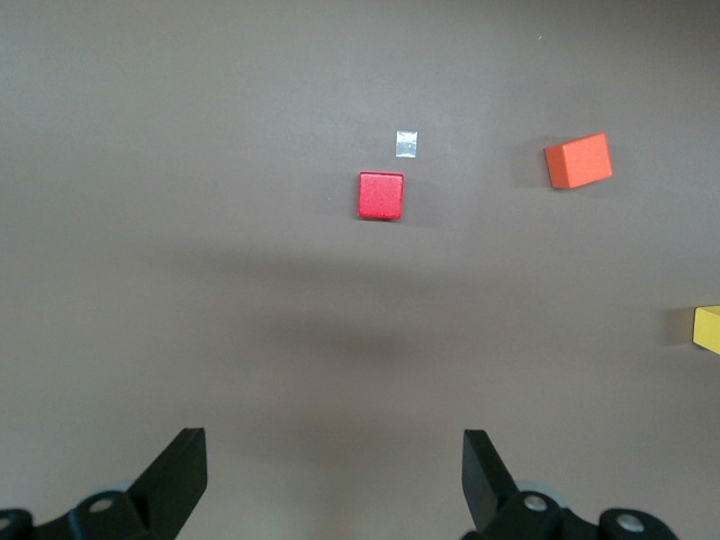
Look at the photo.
Input: What distance is the point at (316, 250) from the camera at?
A) 0.546 meters B) 0.851 meters
Output: A
Input: What distance is the point at (55, 452) from the camera at?
A) 0.597 meters B) 1.110 meters
Output: A
Input: What distance is the point at (361, 451) from the camera at?
A) 0.601 meters B) 1.216 meters
Output: A
Input: What distance is the point at (36, 357) from the camera at?
A) 0.981 meters B) 2.905 meters C) 0.570 meters D) 1.688 meters
Output: C
Input: What distance is the point at (14, 185) from the camera at?
A) 1.091 meters B) 0.526 meters C) 0.254 meters D) 2.263 meters
Output: B
